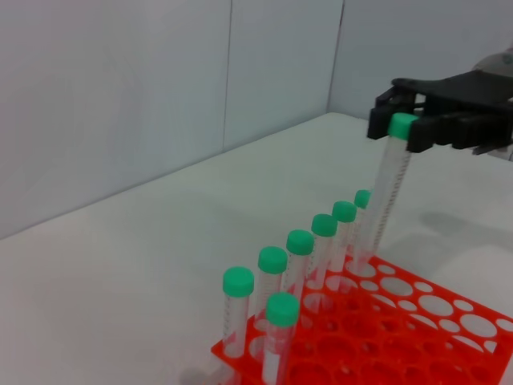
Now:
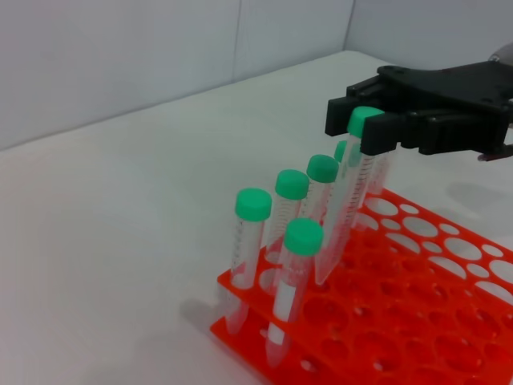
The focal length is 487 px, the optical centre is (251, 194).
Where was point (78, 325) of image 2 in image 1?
out of view
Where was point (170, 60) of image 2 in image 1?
[164, 138]
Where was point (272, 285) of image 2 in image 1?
[262, 351]
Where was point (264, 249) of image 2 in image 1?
[253, 317]
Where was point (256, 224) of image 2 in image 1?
[242, 299]
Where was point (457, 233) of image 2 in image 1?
[430, 290]
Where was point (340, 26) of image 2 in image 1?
[322, 91]
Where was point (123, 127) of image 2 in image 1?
[123, 204]
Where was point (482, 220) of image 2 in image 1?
[461, 273]
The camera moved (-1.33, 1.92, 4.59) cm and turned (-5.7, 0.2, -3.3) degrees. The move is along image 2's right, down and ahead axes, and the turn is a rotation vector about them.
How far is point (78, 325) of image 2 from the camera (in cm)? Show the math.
In image 1: out of view, so can't triangulate
Depth by eye ≈ 33.6 cm
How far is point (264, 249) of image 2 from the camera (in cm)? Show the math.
In image 1: (253, 317)
Lens distortion: small
With the camera's turn undone = (253, 317) rotated by (5.7, -0.2, 3.3) degrees = (246, 266)
Shift in x = 246 - 264 = -18 px
Pixels from centre = 246 - 251 = -5 px
Depth = (focal length × move right - pixels from centre × move ahead) / shift = (487 × (-1.33) - (-5) × 4.59) / (-18) = (-647.71 - (-22.95)) / (-18) = -624.76 / (-18) = 34.7 cm
